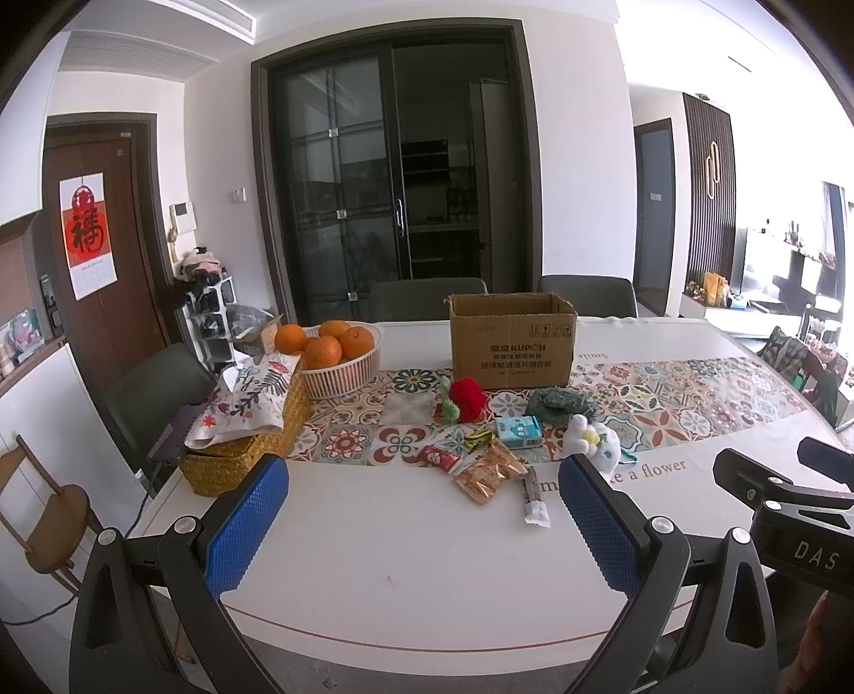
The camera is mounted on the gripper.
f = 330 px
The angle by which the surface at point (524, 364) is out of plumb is 0°.
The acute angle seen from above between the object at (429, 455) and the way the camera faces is 57°.
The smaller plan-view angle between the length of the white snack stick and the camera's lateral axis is 90°.
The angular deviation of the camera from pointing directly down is 64°.
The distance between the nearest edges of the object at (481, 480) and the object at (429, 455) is 2 cm.
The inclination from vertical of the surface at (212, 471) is 3°.
